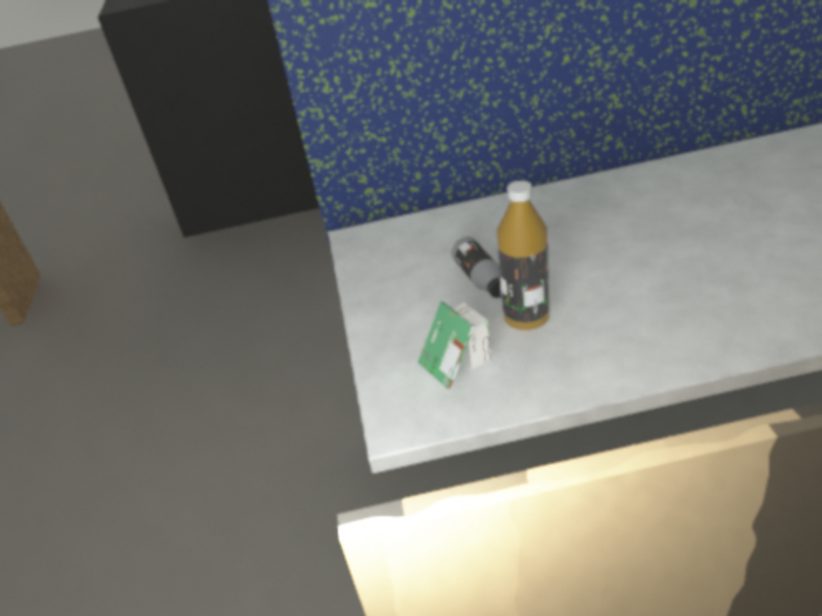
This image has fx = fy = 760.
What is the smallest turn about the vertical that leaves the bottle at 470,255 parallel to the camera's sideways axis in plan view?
68°

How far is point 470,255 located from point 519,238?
188 mm

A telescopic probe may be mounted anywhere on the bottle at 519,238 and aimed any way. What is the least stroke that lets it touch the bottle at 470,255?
13 mm

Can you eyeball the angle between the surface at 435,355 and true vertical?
32°

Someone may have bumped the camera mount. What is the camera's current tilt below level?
38°

